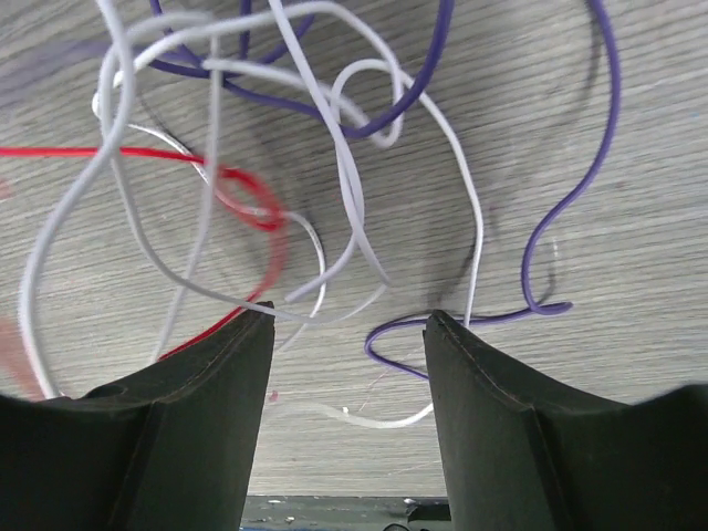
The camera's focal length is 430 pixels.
Guess how far the surface at (27, 149) is from the lens. In inches, please.
5.2 in
Guess how far the surface at (7, 162) is from the lens. In inches, please.
5.4 in
Guess how far the surface at (502, 409) is from the lens. In inches, please.
2.9 in
